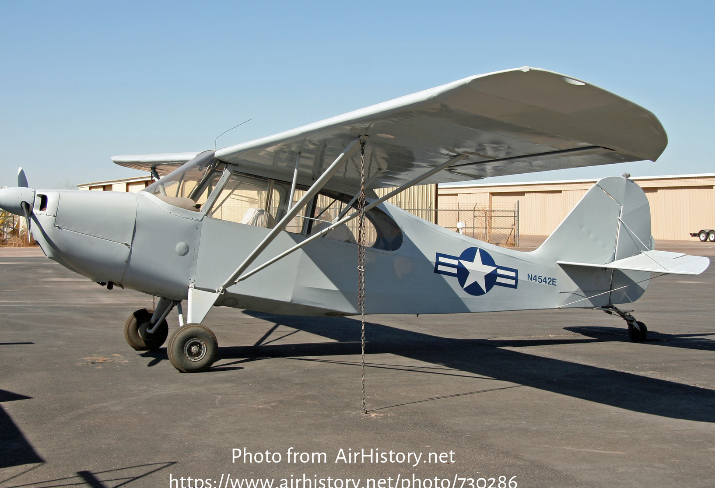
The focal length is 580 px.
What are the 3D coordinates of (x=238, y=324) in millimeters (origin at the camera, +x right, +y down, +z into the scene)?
(-2193, 1484, 10653)

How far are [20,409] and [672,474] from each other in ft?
17.2

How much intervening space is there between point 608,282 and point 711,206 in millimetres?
53195

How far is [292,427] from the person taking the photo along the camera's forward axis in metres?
4.77

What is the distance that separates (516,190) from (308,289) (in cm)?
6190

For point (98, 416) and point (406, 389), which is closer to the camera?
point (98, 416)

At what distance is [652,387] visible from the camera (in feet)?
21.8

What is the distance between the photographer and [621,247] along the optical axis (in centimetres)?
978

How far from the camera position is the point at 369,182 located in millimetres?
7494

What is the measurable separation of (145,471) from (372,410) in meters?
2.21

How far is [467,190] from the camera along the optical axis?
6916 centimetres

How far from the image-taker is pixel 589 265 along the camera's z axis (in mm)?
9342

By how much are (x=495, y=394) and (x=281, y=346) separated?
3.62 meters

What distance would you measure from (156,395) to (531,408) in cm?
366

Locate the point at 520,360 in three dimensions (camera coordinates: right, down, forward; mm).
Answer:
(2238, 1605, 8042)

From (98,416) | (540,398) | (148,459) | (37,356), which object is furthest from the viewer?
(37,356)

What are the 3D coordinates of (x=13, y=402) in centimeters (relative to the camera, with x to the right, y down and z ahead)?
(-318, 146, 529)

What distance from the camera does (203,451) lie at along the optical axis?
417 centimetres

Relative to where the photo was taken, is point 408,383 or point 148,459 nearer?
point 148,459

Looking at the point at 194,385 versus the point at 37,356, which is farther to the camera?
the point at 37,356

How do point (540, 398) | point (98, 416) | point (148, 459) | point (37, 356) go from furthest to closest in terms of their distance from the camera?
point (37, 356)
point (540, 398)
point (98, 416)
point (148, 459)

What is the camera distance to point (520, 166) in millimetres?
6621

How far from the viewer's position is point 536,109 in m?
4.25
